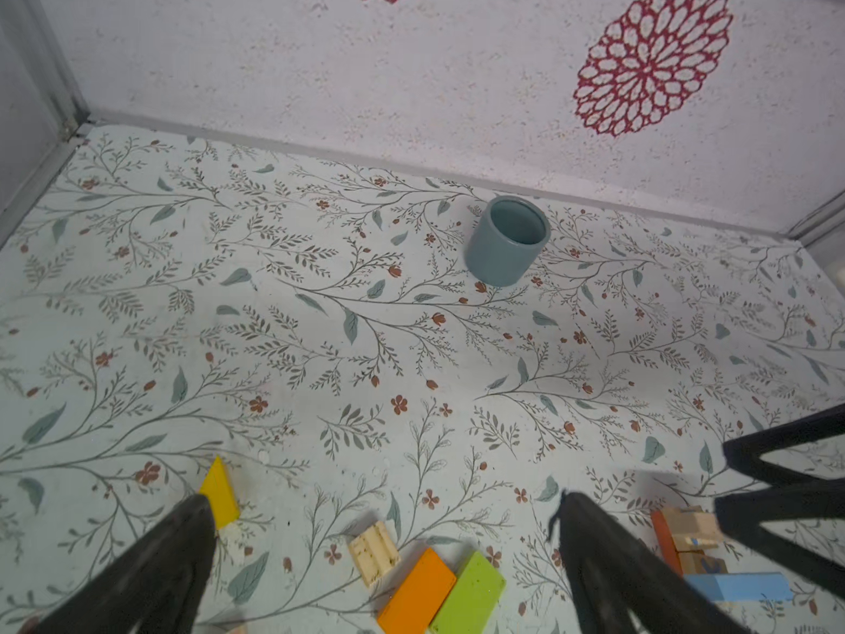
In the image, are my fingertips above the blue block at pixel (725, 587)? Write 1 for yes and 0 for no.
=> 1.
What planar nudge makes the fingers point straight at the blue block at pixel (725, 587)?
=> Right: 24.2 centimetres; down: 19.7 centimetres.
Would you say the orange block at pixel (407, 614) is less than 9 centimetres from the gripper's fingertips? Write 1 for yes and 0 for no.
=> 0
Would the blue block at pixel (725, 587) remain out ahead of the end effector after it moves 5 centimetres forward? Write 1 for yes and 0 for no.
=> 1
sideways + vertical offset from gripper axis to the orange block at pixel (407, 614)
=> Right: 1.4 centimetres; down: 20.6 centimetres.
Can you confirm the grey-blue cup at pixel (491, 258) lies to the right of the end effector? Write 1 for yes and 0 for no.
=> 1
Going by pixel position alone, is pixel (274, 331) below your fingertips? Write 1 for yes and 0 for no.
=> 0.
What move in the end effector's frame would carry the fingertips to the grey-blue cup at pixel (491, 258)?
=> Right: 11.8 centimetres; down: 5.2 centimetres; forward: 32.8 centimetres.
